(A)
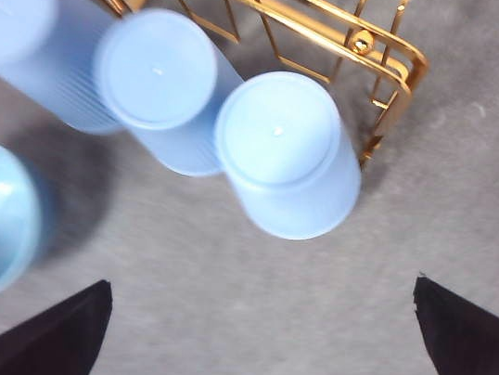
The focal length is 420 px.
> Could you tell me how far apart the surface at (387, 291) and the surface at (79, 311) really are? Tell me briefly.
About 25.6 centimetres.
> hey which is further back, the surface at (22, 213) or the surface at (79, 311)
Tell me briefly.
The surface at (22, 213), I'd say.
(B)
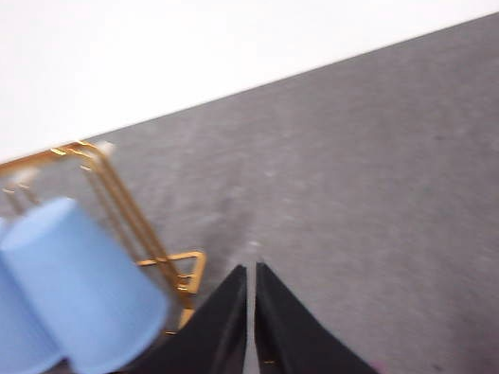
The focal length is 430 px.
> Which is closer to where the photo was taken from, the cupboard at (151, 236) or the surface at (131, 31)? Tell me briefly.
The cupboard at (151, 236), I think.
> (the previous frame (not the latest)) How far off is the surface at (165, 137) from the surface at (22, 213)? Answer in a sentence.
They're about 21.9 centimetres apart.
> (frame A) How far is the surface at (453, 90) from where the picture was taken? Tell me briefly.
About 30.7 centimetres.
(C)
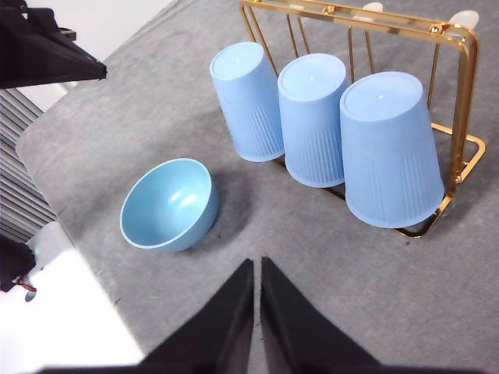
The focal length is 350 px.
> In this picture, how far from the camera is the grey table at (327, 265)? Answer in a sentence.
It's about 35.0 centimetres away.
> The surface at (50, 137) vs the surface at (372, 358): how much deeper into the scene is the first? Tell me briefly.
Close to 65.0 centimetres.
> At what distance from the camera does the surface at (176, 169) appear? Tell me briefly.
Maybe 44.6 centimetres.
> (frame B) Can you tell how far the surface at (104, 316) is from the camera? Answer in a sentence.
The surface at (104, 316) sits about 29.5 centimetres away.
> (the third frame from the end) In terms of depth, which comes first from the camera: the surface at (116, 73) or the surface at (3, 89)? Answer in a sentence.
It looks like the surface at (116, 73) is nearer.
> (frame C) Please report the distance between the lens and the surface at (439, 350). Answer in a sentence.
The surface at (439, 350) sits about 27.8 centimetres away.
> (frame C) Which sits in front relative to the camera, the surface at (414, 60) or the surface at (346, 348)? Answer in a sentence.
The surface at (346, 348) is nearer.
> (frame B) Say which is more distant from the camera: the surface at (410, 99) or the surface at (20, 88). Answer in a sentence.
The surface at (20, 88) is further.
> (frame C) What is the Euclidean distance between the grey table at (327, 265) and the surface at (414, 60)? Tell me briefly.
Just about 29.6 centimetres.
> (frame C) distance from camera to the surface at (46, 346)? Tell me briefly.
Maybe 42.7 centimetres.
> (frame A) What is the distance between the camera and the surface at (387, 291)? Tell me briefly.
Roughly 31.0 centimetres from the viewpoint.
